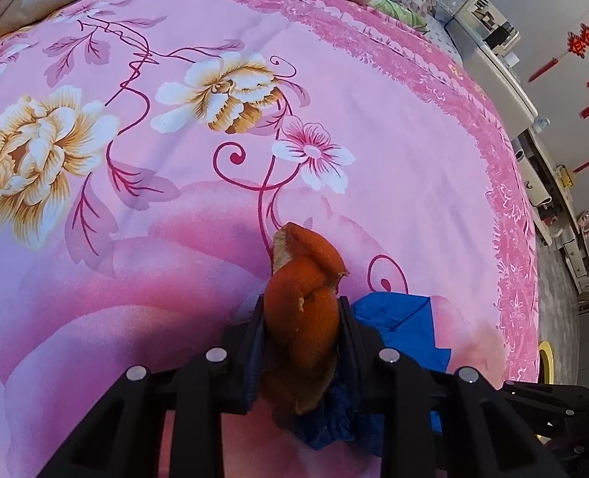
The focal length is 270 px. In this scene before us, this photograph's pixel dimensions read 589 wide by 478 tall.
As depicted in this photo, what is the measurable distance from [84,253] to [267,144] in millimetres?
124

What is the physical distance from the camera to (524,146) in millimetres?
1321

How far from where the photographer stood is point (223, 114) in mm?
158

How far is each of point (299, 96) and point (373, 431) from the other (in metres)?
0.225

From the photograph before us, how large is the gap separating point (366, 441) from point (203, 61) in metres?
0.270

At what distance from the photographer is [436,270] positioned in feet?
0.604

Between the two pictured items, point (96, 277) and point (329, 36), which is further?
point (329, 36)

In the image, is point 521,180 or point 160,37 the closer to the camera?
point 160,37

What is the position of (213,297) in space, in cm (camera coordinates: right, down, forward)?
(-3.7, 2.7, 11.7)

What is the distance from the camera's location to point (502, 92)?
0.750 m

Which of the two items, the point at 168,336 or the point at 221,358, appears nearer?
the point at 221,358

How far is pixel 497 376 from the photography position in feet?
0.526

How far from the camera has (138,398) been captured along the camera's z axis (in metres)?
0.055

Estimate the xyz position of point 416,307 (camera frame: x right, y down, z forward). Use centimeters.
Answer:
(7.2, 4.1, 14.4)

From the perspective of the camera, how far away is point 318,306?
9.8 centimetres

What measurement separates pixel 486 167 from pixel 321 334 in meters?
0.341

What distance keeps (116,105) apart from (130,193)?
7.0 centimetres

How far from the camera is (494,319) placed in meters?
0.187

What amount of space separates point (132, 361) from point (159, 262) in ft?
0.154

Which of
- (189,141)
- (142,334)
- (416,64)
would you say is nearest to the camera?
(142,334)

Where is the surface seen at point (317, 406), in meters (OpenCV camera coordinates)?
(0.009, 0.072, 0.098)

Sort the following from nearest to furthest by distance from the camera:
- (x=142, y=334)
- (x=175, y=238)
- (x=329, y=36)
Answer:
(x=142, y=334)
(x=175, y=238)
(x=329, y=36)

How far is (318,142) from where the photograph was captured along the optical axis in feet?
0.604
